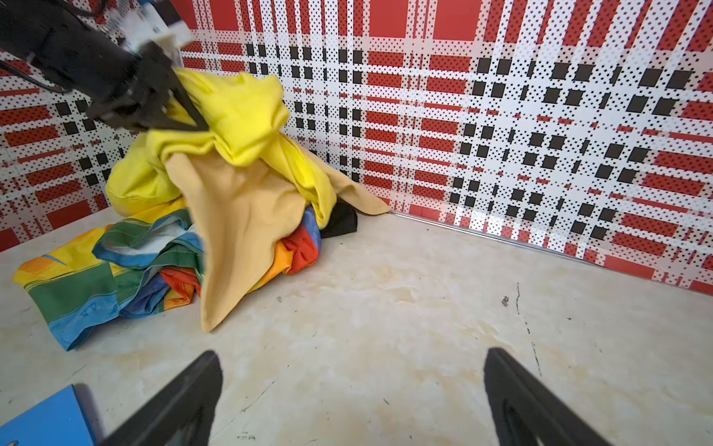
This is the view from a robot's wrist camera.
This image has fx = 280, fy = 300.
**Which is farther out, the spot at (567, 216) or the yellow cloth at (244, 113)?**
The spot at (567, 216).

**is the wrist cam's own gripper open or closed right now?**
It's open, with the two fingers wide apart at the bottom of the frame.

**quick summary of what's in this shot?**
A black robot gripper at the upper left is holding fabric over a pile of colourful cloths on a pale marbled surface, with a red, white and black plaid-patterned panel behind.

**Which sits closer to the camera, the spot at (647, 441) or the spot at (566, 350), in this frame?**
The spot at (647, 441).

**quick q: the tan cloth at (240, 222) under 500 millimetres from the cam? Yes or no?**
Yes.

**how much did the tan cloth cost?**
I can't tell its price from a photo.

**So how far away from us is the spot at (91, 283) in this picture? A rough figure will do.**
322 millimetres.

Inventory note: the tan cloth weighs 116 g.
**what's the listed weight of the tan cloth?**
116 g

